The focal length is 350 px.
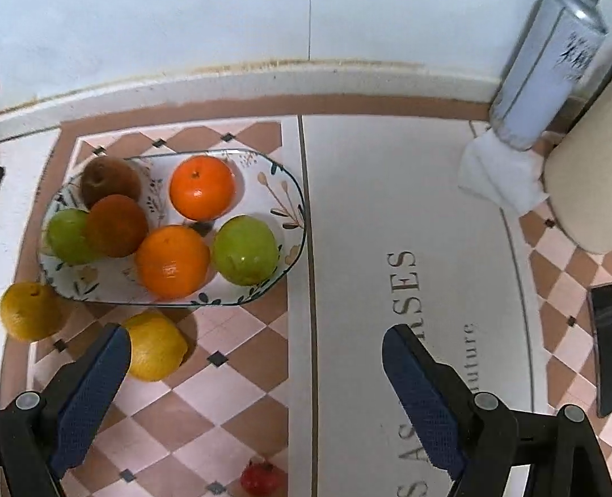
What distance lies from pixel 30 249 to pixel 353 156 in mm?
386

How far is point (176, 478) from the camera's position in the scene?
243 mm

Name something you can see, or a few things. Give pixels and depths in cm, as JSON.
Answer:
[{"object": "counter", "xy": [371, 199], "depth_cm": 35.4}, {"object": "oval plate", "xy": [292, 210], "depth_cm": 32.0}]

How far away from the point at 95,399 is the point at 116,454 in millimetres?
252

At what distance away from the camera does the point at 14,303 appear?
232 millimetres

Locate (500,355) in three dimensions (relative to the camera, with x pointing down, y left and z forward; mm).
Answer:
(106, -195, 298)

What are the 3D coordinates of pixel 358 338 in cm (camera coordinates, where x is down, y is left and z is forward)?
(7.9, -4.8, 30.1)

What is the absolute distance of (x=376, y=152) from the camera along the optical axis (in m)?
0.377

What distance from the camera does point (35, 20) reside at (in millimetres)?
233

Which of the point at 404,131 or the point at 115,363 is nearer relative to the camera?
the point at 115,363

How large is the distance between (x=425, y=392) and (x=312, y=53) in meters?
0.380

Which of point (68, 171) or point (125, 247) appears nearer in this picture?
point (125, 247)

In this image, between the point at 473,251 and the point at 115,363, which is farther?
the point at 473,251

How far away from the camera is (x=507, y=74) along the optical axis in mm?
383

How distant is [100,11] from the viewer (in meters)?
0.255

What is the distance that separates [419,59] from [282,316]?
1.110ft

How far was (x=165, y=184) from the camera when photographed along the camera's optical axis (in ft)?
1.111

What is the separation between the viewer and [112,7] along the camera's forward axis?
25.4cm
